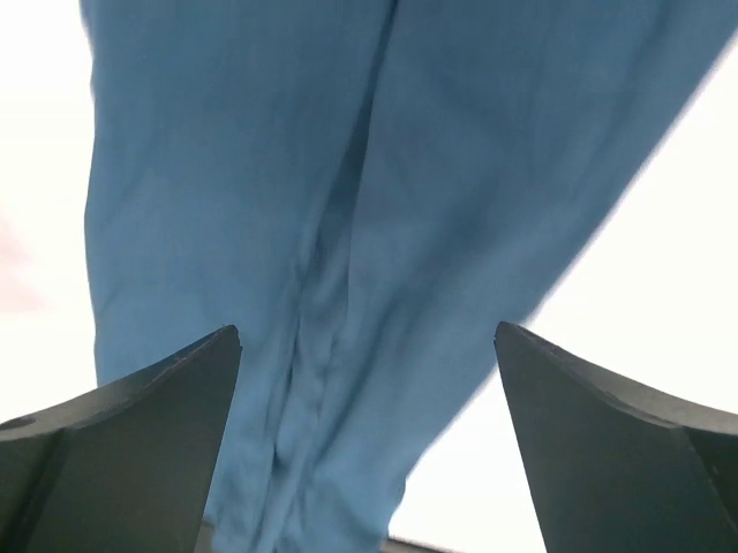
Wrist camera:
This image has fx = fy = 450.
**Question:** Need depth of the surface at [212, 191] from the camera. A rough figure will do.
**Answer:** 0.21 meters

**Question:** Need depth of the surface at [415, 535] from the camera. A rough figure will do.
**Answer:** 0.31 meters

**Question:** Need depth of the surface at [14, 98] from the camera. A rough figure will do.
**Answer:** 0.20 meters

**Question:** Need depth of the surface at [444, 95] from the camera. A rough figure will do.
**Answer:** 0.18 meters

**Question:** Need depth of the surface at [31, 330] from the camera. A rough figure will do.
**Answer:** 0.25 meters

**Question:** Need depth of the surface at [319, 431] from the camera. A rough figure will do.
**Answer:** 0.26 meters

